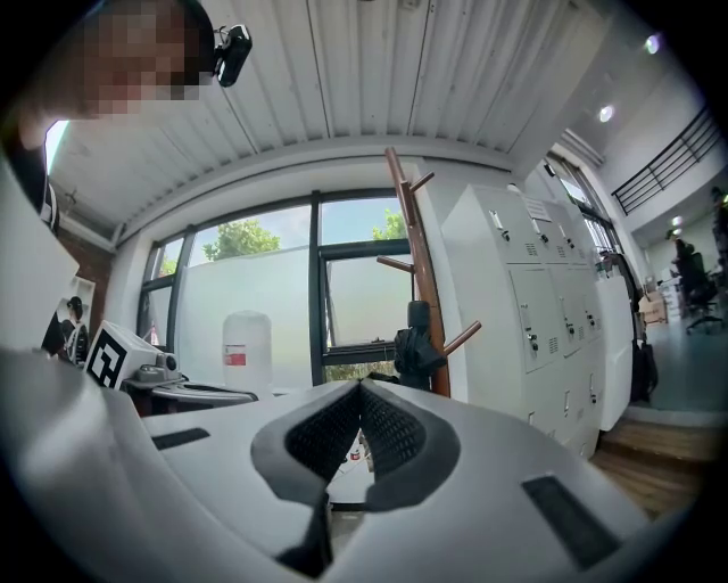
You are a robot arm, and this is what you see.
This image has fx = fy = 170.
Q1. Point to the stand.
A1. (419, 261)

Q2. Pixel (315, 356) — depth (millimetres)?
A2. 1135

